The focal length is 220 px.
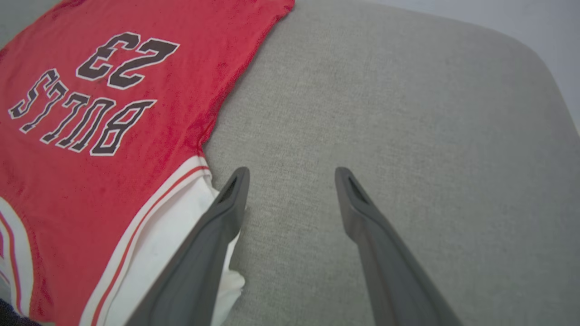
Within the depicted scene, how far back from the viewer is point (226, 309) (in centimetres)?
15.2

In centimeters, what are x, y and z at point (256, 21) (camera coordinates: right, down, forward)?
(-4.3, -18.6, 29.0)

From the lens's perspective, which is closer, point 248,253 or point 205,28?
point 248,253

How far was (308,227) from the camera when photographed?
0.567ft

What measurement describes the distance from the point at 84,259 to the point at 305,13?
36.7 centimetres

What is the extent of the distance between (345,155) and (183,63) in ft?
0.674

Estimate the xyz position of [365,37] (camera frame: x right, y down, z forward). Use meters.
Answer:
(0.099, -0.160, 0.281)

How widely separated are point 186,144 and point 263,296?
0.136 m

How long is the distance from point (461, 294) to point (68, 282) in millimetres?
293

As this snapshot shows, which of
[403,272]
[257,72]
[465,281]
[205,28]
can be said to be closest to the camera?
[403,272]

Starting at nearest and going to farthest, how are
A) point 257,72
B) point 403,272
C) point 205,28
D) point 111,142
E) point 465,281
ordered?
point 403,272 < point 465,281 < point 111,142 < point 257,72 < point 205,28

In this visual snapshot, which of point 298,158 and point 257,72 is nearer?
point 298,158

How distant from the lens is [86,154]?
0.647 feet

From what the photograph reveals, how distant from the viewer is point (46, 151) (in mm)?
200

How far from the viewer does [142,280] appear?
0.157 meters

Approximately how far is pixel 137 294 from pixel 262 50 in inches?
10.31

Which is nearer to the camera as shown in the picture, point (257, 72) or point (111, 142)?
point (111, 142)

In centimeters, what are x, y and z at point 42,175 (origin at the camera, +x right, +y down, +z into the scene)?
(-22.8, 1.4, 19.2)

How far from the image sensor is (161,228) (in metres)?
0.168

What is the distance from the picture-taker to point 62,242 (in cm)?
16.9

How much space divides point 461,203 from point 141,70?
343 millimetres

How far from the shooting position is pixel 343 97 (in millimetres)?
228

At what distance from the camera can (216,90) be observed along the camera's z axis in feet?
0.730
